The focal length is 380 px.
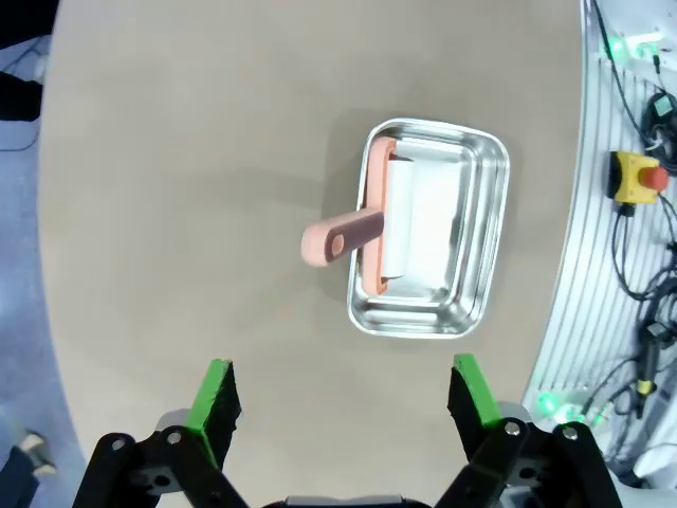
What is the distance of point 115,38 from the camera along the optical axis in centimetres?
30.5

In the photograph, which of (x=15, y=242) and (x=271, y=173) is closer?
(x=271, y=173)

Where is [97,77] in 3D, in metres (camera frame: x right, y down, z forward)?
(-0.249, -0.189, 0.314)

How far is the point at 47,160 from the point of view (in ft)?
1.079

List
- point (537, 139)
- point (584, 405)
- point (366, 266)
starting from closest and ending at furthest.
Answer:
point (366, 266) → point (537, 139) → point (584, 405)

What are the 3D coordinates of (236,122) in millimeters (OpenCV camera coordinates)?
(-95, -129, 337)

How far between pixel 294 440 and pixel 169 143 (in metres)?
0.359

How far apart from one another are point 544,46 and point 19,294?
1.859m

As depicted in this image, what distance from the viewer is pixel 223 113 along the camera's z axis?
1.096 ft

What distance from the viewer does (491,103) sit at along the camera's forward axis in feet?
1.122

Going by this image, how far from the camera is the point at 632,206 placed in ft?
1.635

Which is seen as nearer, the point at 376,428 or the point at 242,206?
the point at 242,206

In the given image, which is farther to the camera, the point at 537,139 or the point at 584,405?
the point at 584,405

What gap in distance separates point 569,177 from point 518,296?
146 mm

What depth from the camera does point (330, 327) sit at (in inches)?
15.38

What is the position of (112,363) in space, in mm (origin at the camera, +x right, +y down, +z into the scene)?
(-266, 122, 390)

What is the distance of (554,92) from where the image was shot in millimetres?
340

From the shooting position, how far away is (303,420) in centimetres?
41.9

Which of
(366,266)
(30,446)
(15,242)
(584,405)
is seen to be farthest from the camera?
(30,446)

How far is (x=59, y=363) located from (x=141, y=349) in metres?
0.137

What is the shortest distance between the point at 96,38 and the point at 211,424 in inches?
16.06

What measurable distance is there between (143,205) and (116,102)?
113mm

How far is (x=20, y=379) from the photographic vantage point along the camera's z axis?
1339mm
